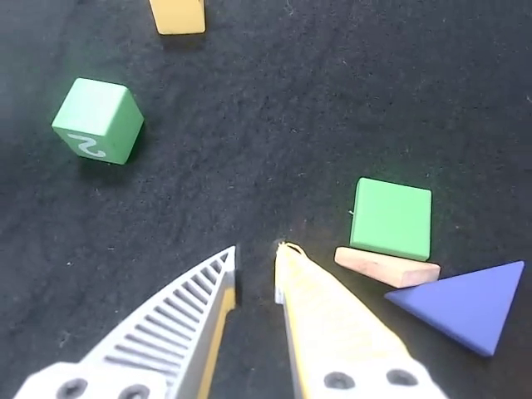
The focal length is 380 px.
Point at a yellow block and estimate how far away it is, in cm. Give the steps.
Pixel: (176, 16)
Opposite edges: (154, 17), (204, 17)
Apparent size = 204 - 154 = 50 px
Real size ~ 2.9 cm
Depth = focal length * real size / apparent size = 380 * 2.9 / 50 = 22.0 cm
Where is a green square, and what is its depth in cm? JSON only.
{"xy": [391, 219], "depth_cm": 17.3}
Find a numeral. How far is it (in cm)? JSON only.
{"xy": [88, 145], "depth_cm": 18.2}
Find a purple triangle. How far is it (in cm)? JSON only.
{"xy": [467, 304], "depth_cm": 15.8}
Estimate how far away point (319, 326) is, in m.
0.09
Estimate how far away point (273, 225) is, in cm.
18.0
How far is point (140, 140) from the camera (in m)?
0.20
